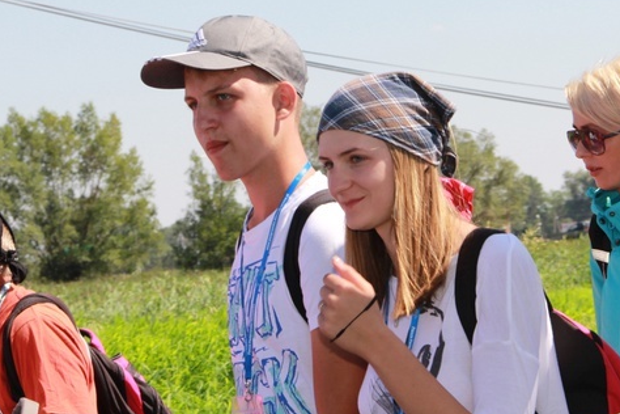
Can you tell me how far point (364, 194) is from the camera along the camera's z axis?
2323 millimetres

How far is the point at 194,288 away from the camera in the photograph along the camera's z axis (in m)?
33.6

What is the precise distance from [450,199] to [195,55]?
92cm

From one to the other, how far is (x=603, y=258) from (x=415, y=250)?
145cm

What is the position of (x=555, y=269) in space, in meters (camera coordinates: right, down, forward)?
(7.76, 1.97, 34.26)

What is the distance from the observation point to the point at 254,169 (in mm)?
2974

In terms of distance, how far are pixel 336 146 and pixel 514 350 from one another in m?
0.61

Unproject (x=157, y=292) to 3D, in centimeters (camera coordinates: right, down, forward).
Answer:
(-466, 262, 3350)

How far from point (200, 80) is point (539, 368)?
1344mm

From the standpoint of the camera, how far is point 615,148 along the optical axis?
3311 mm

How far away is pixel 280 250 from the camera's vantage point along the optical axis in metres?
2.82

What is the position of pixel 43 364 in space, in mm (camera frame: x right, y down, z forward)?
(-804, 476, 3323)

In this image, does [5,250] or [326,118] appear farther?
[5,250]

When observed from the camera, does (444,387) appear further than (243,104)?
No

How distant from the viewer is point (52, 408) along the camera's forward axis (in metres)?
3.27

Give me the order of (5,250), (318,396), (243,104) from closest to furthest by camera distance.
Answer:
(318,396) → (243,104) → (5,250)

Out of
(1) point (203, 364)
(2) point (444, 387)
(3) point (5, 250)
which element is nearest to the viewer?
(2) point (444, 387)

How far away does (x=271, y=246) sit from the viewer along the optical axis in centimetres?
286

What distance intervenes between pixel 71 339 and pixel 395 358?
1650mm

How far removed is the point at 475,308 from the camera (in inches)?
83.5

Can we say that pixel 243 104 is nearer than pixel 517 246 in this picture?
No

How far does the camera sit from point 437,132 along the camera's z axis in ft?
7.88

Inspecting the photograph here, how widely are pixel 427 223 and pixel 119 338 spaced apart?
39.6 feet
